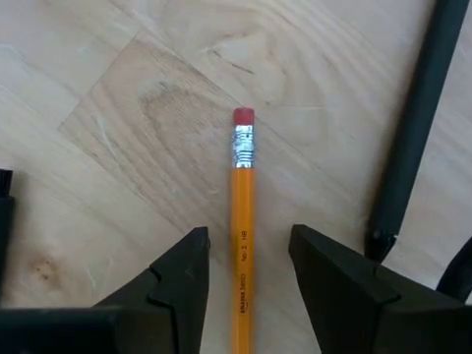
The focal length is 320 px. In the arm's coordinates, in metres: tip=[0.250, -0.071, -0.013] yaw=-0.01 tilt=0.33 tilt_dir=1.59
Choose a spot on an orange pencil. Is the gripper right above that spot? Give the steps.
Orange pencil: pixel (242, 231)
Where the gripper would land: (248, 235)
Error right in the image ≈ -0.002 m
Error up in the image ≈ 0.002 m
Image right, in the arm's axes = (cos(yaw), sin(yaw)) = (cos(-0.01), sin(-0.01)) = (1.000, -0.010)
Image up, in the arm's axes = (-sin(yaw), cos(yaw)) = (0.010, 1.000)
Move = error right · image right + error up · image up = -0.002 · (1.000, -0.010) + 0.002 · (0.010, 1.000) = (-0.002, 0.002) m
Goal = tip + move = (0.250, -0.071) + (-0.002, 0.002) = (0.248, -0.069) m
Distance to move = √((-0.002)² + 0.002²) = 0.003 m
Lined up (within 0.02 m)? 0.003 < 0.02, so yes
